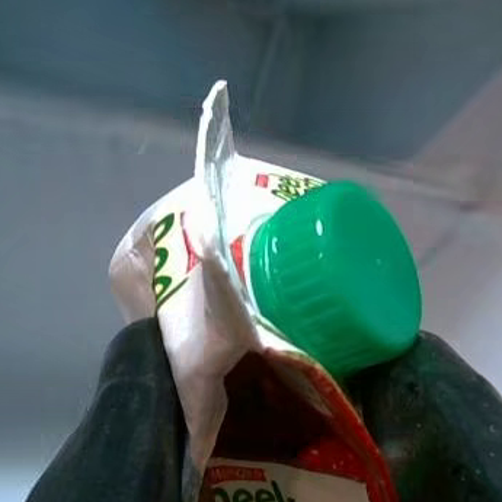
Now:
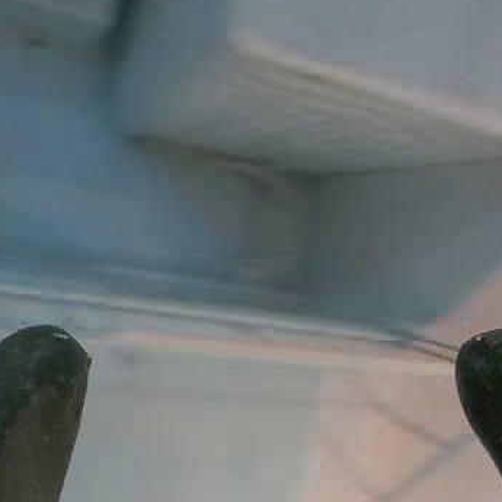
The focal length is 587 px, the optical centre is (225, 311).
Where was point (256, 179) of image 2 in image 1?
[262, 16]
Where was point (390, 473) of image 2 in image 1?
hidden
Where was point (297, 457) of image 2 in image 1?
hidden
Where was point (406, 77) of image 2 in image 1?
out of view
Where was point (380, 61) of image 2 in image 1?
out of view
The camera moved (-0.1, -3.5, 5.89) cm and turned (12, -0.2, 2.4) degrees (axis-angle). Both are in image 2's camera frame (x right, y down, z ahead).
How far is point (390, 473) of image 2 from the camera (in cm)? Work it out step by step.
In image 1: hidden, so can't triangulate
Depth ≈ 35.6 cm
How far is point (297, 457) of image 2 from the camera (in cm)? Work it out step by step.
In image 1: hidden, so can't triangulate
Depth ≈ 35.0 cm
